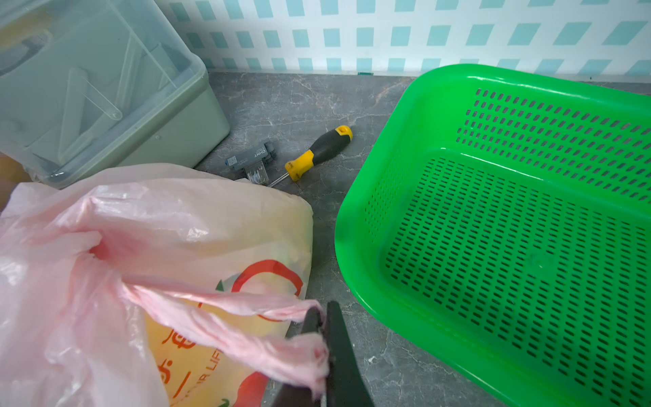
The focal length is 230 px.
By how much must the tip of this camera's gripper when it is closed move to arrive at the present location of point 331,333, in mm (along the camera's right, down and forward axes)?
(3, -8, -18)

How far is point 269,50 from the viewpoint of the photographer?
0.48m

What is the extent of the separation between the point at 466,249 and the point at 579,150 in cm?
15.3

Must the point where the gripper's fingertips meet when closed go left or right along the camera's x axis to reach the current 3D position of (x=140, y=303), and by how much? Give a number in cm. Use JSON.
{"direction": "left", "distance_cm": 7.3}

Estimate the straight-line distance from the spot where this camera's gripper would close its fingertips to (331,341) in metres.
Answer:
0.02

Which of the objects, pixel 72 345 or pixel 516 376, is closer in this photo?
pixel 72 345

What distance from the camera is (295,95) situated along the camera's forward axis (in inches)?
16.70

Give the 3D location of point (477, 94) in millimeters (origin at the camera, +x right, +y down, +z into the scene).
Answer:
(181, -110, 261)

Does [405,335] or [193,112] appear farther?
[193,112]

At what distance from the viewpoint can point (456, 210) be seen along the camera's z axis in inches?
11.01

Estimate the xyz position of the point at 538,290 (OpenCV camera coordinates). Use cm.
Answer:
(22.2, 8.8, 23.1)

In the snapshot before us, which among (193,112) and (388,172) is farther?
(193,112)

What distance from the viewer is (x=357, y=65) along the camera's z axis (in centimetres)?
45.8

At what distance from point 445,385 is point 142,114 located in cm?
41.9

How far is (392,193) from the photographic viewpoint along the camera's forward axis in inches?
10.34

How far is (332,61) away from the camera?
18.24 inches

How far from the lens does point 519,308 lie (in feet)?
0.74

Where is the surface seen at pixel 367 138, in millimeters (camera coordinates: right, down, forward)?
(73, -85, 355)

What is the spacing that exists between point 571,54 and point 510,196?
0.28 meters

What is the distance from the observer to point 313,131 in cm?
37.8

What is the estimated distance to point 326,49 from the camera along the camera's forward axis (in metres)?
0.45

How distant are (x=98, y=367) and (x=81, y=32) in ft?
0.93

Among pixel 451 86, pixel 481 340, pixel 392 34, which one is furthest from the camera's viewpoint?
pixel 392 34

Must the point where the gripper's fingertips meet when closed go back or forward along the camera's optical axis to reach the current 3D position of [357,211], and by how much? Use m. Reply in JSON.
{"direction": "forward", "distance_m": 0.105}

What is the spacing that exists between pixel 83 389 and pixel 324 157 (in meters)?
0.29

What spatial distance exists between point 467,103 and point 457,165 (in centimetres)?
7.4

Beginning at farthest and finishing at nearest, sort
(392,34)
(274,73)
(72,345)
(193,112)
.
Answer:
(274,73) → (392,34) → (193,112) → (72,345)
